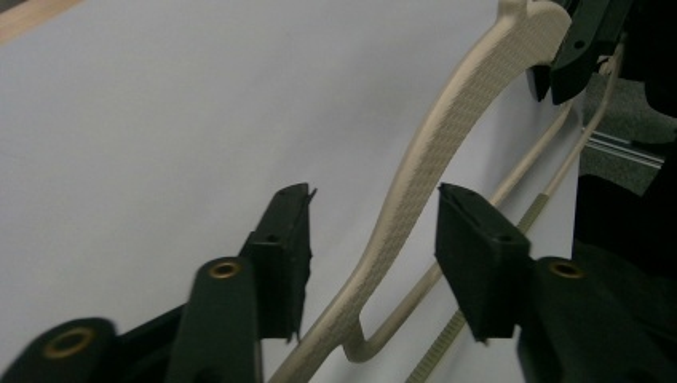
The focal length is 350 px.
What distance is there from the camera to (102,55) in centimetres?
31.3

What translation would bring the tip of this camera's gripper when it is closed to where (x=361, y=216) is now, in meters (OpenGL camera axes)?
(0.005, -0.009, -0.112)

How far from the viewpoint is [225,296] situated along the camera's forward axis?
0.063 m

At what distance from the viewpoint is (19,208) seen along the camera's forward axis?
0.221 m

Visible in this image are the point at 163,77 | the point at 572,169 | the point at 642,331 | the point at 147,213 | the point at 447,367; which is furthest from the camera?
the point at 163,77

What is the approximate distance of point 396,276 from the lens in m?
0.201

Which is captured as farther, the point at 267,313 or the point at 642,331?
the point at 267,313

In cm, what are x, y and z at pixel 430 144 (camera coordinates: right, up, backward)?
(2.3, 1.2, -8.6)

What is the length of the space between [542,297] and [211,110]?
0.884ft

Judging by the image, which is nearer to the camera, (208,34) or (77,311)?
(77,311)

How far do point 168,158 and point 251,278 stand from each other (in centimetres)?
21.3

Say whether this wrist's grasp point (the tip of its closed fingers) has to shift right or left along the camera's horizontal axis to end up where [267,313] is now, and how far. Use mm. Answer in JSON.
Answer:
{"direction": "left", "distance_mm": 26}

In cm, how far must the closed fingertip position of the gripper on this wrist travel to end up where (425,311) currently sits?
10.5

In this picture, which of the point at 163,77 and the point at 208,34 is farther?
the point at 208,34

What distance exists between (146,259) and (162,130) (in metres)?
0.108

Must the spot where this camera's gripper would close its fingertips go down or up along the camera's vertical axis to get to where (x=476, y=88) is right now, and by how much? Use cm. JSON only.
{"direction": "up", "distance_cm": 3.4}

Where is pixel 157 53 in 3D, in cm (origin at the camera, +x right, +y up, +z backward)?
(-16.8, 12.8, -31.8)

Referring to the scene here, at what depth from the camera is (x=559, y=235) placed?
220 mm

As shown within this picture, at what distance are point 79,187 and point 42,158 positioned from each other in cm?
4.3

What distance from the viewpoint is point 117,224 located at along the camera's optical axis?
217 mm

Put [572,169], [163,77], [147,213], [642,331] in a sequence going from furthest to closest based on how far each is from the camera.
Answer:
[163,77] > [572,169] > [147,213] > [642,331]

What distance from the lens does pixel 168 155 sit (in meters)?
0.250

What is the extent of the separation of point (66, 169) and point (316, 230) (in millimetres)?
181

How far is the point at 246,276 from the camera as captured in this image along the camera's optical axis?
0.224ft

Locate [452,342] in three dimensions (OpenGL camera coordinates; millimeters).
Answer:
(61, -80, -184)

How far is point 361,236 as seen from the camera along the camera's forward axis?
0.710 feet
